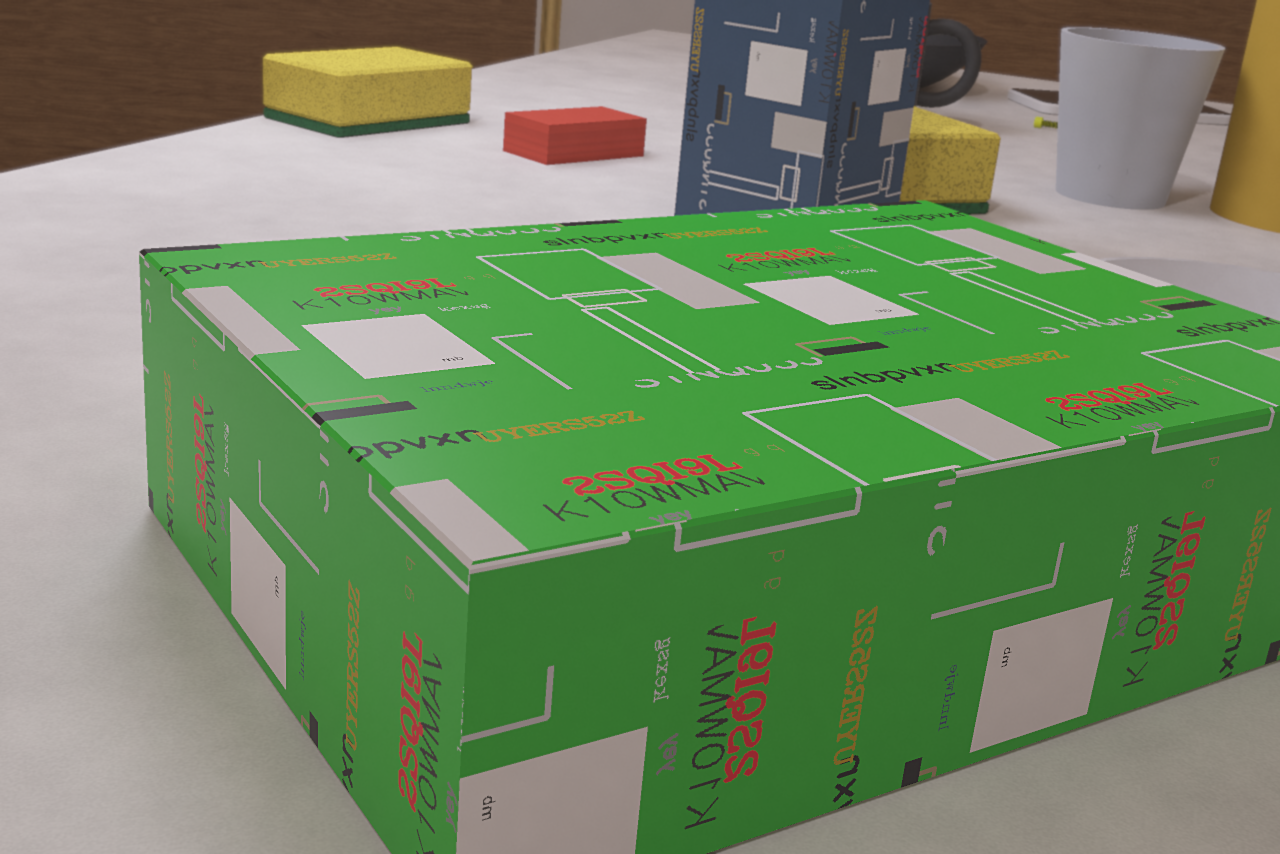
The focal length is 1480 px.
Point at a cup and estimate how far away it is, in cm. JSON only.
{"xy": [1128, 113], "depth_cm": 75.4}
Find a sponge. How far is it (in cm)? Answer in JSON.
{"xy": [366, 91], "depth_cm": 77.7}
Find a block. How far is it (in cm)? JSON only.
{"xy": [574, 135], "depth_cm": 76.0}
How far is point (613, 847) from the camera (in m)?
0.231
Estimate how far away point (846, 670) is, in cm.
24.6
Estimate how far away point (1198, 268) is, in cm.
56.8
